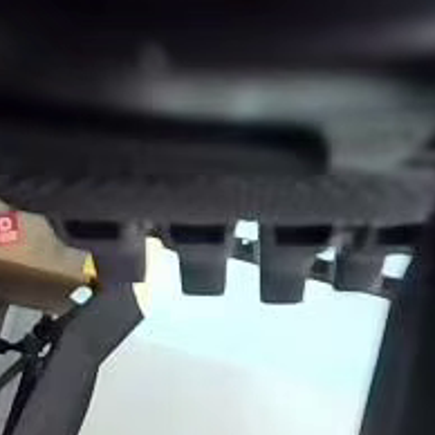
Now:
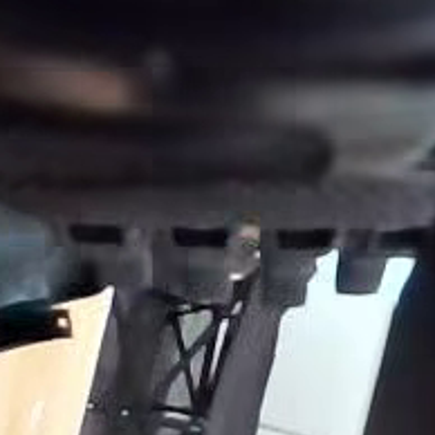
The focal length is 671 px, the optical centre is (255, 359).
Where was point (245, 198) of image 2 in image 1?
on the gripper
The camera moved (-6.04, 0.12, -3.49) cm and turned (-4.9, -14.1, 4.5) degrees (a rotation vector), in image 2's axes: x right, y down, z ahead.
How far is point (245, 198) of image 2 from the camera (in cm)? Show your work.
Match in image 1: it moves with the camera, so can't triangulate
Estimated depth ≈ 6.7 cm
